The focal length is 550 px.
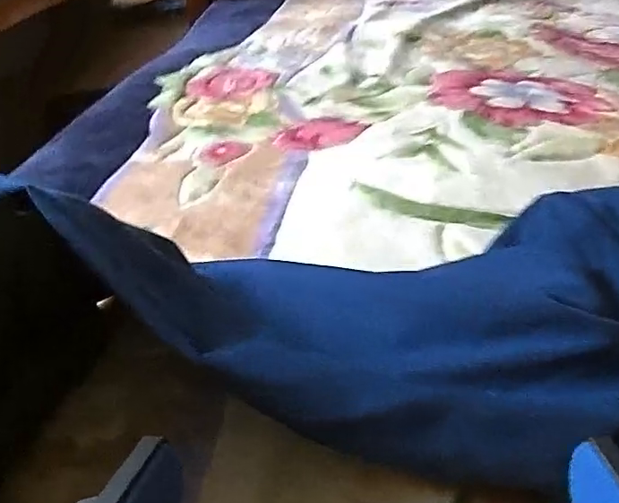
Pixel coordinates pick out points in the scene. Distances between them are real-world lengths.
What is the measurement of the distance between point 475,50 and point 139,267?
1.947 feet

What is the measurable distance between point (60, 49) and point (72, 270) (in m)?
1.213

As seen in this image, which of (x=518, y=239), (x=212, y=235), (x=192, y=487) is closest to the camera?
(x=192, y=487)

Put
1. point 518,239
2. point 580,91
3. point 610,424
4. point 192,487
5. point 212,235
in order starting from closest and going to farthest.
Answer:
point 610,424
point 192,487
point 518,239
point 212,235
point 580,91

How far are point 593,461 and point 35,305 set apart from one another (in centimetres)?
18.9

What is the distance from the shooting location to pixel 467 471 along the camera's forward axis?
6.79 inches

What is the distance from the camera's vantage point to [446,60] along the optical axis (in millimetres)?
618

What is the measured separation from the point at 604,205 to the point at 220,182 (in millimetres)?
263

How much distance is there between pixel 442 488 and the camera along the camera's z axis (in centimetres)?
18.9

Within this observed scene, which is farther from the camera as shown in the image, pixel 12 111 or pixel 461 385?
pixel 12 111

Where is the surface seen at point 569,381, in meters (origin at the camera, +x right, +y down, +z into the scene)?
(0.095, 0.047, 0.183)

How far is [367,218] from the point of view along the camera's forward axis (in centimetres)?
34.3

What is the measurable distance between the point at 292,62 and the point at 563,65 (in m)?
0.340

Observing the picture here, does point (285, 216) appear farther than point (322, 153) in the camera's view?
No

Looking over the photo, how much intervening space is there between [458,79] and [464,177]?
232 mm

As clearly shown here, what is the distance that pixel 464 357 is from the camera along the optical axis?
19.3 cm

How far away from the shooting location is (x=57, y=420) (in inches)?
8.96

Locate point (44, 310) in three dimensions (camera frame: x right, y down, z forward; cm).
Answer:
(-10.5, 2.1, 19.9)

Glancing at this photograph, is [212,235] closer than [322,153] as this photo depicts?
Yes

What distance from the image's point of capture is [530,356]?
18.8 centimetres

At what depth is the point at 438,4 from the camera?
2.949 ft

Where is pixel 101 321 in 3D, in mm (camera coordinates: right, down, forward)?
(-103, 32, 257)

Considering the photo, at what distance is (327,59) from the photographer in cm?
64.1
